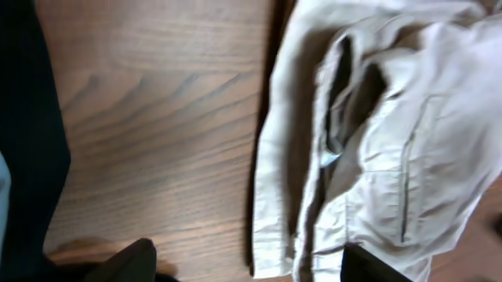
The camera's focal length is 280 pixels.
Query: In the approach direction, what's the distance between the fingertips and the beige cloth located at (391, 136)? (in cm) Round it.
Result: 15 cm
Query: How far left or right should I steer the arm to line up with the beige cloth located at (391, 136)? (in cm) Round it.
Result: right: 12 cm
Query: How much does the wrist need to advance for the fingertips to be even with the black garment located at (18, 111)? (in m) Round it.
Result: 0.08 m
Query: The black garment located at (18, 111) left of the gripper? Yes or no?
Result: yes
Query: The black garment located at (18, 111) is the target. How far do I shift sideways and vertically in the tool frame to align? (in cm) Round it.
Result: left: 13 cm, up: 3 cm
